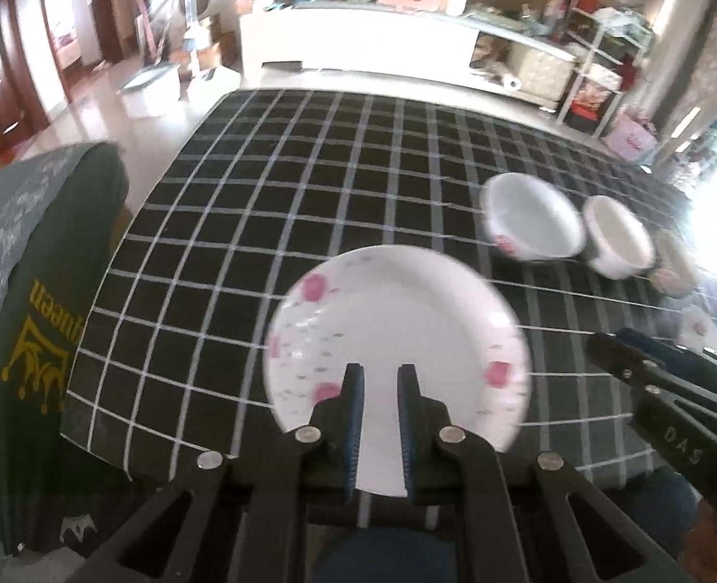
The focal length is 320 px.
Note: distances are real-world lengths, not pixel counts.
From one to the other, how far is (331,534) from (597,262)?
14.70 inches

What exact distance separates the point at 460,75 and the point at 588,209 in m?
1.489

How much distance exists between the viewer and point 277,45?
122.7 cm

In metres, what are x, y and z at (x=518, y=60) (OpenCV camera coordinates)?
(0.860, -1.284, 1.259)

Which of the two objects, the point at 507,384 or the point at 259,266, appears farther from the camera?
the point at 259,266

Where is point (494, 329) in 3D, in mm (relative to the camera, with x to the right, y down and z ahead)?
(107, 30, 235)

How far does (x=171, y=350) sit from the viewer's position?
0.243m

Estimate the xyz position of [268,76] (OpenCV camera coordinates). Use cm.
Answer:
(-48.9, -111.4, 135.1)

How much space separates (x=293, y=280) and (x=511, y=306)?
0.679 feet

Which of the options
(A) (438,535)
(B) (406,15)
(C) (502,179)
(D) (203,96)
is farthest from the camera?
(D) (203,96)

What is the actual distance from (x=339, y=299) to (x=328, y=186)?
16.0cm

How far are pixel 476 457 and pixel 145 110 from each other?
5.719 feet

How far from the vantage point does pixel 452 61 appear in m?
1.264

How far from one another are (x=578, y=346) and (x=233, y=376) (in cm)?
32.4

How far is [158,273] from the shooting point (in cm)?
27.8

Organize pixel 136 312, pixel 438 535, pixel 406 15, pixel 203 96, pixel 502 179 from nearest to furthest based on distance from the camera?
pixel 438 535 < pixel 136 312 < pixel 502 179 < pixel 406 15 < pixel 203 96

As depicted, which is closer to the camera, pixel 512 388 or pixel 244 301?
pixel 512 388

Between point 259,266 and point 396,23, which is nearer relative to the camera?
point 259,266

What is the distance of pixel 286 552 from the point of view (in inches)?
1.64

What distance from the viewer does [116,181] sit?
49.2cm

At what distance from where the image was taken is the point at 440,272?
24.9 centimetres

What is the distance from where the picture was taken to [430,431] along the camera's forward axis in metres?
0.080

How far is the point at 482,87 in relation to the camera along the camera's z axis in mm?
1374
